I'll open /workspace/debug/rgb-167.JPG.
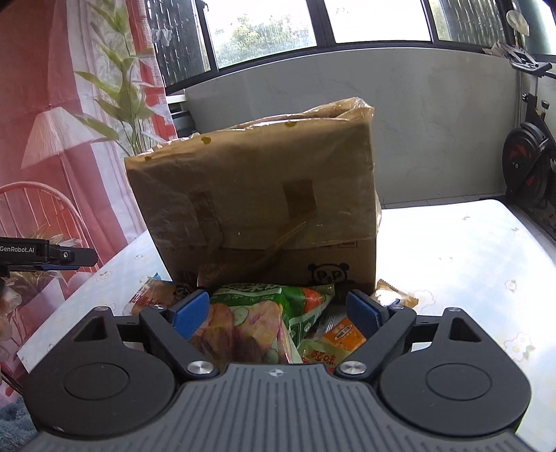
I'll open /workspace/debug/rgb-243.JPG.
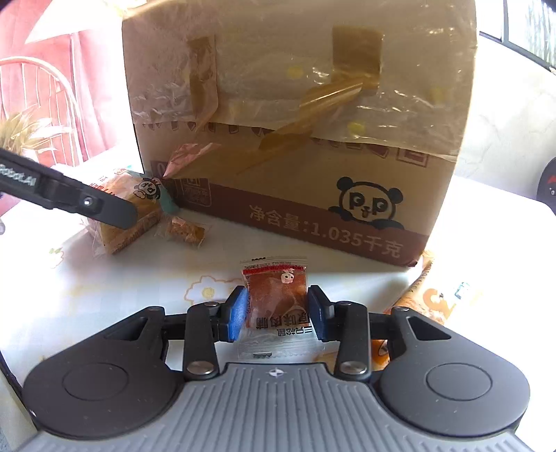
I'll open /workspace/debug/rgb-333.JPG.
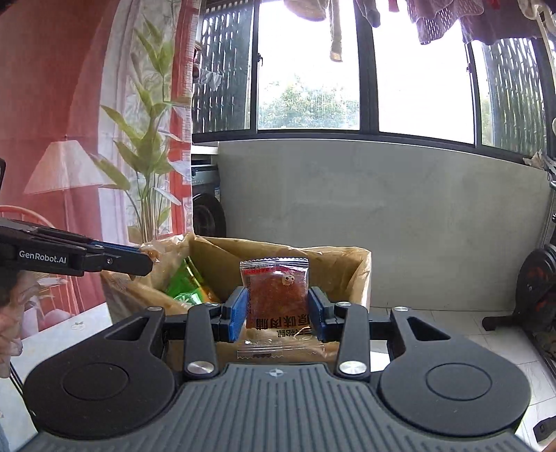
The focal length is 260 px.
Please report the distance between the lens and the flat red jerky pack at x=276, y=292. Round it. 6 in
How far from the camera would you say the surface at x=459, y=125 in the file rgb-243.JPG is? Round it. 5 in
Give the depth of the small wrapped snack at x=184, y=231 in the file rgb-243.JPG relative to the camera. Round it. 9 in
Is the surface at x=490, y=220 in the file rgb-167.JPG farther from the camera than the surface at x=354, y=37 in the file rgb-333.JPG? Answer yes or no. No
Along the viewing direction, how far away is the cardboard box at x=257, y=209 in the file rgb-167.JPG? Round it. 10 in
